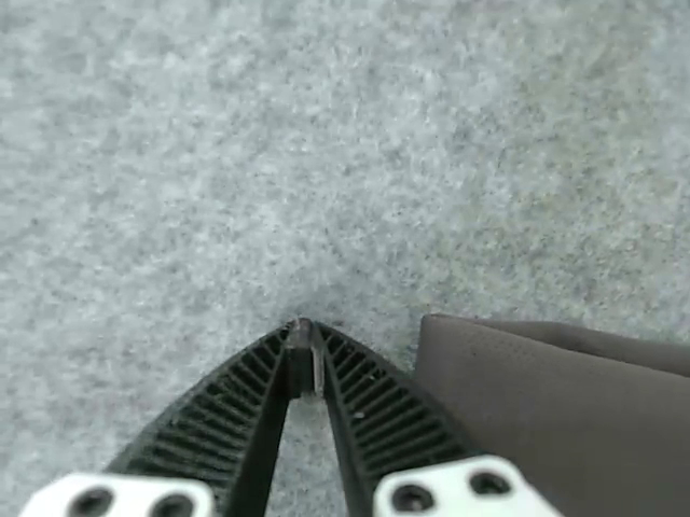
[request] What is the distance between the camera and the point at (x=299, y=17) (centimeters)? Answer in JSON.
[reply] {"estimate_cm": 11.4}
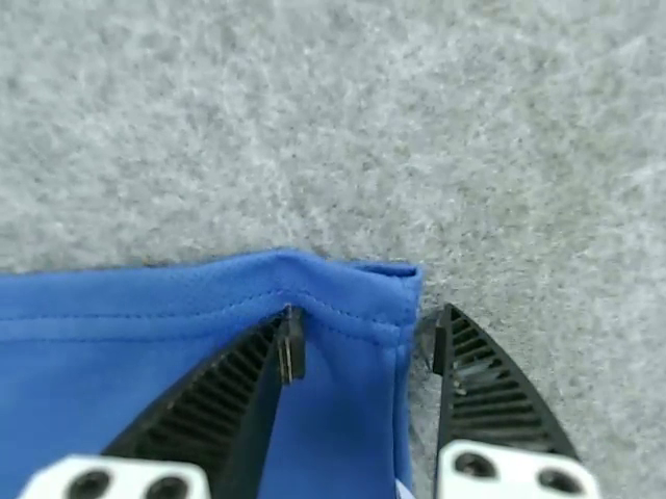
[request] What is the distance between the camera and the point at (x=516, y=440) (centimeters)? Answer in JSON.
[reply] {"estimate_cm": 8.0}
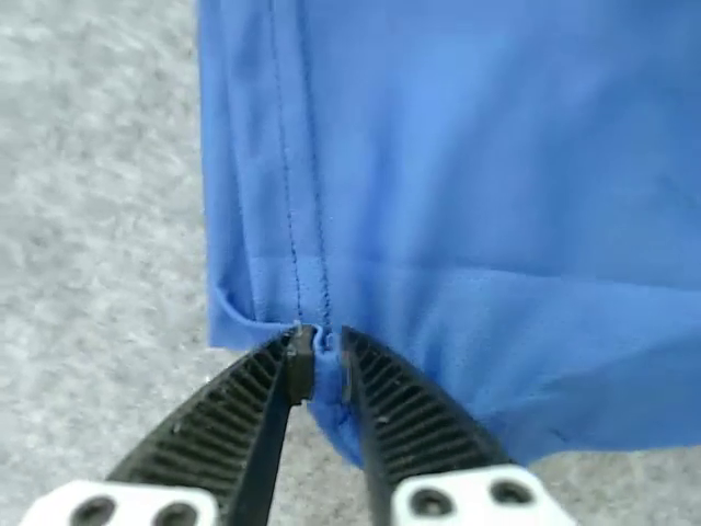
[request] What is the distance between the camera and the point at (x=569, y=370) (centimeters)? Answer in JSON.
[reply] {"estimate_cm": 12.0}
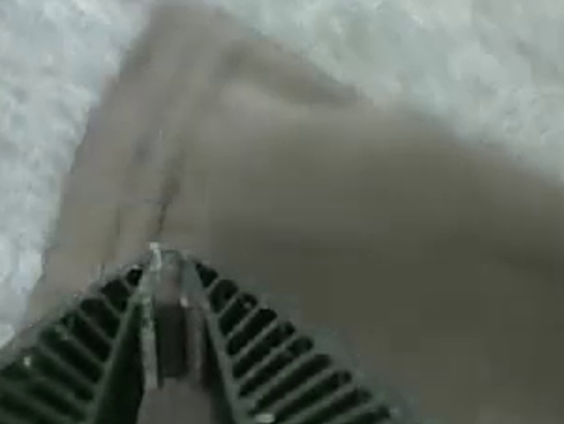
[request] What is the distance between the camera and the point at (x=188, y=411) (centimeters)? Answer in JSON.
[reply] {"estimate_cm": 14.6}
